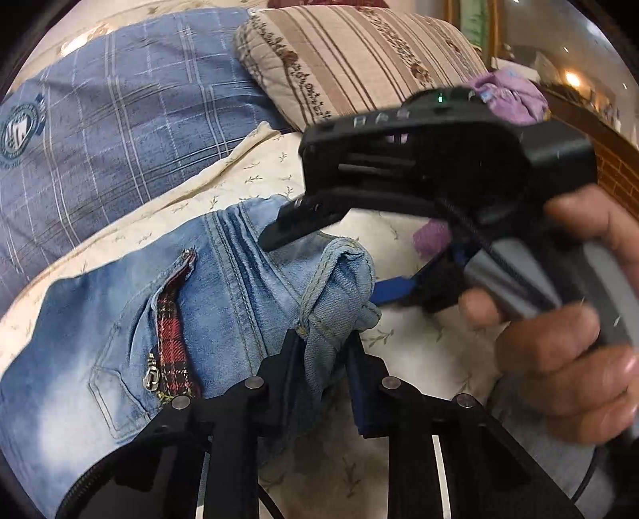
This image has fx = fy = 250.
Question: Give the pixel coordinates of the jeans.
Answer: <224, 288>

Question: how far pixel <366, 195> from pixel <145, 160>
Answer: About 37.2 centimetres.

